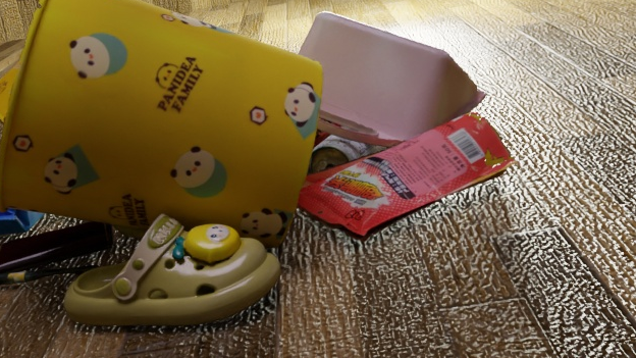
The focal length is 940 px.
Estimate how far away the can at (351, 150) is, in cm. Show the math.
Edge pixels: (319, 133), (386, 148)
Physical span: about 7.8 cm
Apparent span = sqrt((386 - 319)^2 + (148 - 133)^2) = 69 px
Depth = focal length * physical span / apparent span = 940 * 7.8 / 69 = 106.3 cm
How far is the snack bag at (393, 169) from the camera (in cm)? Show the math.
Edge pixels: (305, 212), (499, 137)
Physical span: about 20.7 cm
Apparent span = sqrt((499 - 305)^2 + (212 - 137)^2) = 208 px
Depth = focal length * physical span / apparent span = 940 * 20.7 / 208 = 93.5 cm
